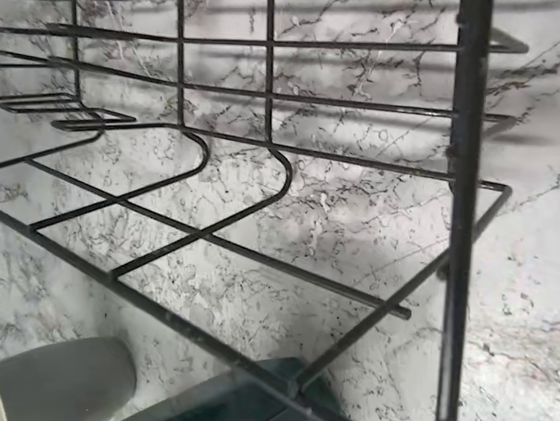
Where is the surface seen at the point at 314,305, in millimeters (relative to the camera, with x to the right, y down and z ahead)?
(22, 51, 312)

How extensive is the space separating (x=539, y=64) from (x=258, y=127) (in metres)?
0.17

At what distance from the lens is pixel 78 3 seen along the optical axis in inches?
18.30

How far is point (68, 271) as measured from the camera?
553 millimetres

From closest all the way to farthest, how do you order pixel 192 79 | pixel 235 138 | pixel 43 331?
pixel 235 138 < pixel 192 79 < pixel 43 331

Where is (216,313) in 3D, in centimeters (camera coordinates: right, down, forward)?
(-4.2, 6.6, 38.4)

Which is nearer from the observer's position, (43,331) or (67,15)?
(67,15)

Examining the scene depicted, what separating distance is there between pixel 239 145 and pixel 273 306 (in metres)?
0.10

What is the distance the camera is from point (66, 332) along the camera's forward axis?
22.73 inches

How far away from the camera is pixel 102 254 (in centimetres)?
49.7

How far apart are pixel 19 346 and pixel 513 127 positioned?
0.65 metres

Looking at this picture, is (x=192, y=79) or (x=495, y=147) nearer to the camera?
(x=495, y=147)

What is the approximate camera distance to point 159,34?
1.251 ft

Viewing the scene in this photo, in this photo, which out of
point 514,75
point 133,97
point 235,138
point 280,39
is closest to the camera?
point 514,75

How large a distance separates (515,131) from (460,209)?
12.3 centimetres

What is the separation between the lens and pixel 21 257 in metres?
0.64

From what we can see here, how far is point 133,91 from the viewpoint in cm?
41.9

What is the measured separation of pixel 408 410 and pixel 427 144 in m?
0.13

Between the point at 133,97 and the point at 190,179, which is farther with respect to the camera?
the point at 133,97

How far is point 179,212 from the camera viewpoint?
0.40 meters

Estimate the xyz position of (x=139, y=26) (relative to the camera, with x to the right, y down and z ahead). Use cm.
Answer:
(-10.4, -13.2, 39.9)

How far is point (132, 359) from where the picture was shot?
48.5 centimetres

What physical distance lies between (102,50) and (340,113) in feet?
0.85
